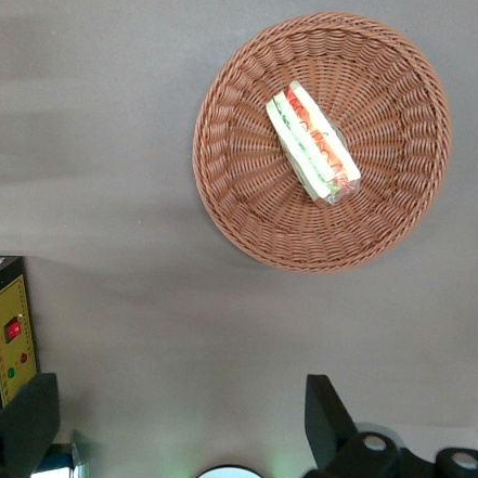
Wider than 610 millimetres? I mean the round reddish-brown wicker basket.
no
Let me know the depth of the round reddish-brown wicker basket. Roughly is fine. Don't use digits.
four hundred ninety-eight millimetres
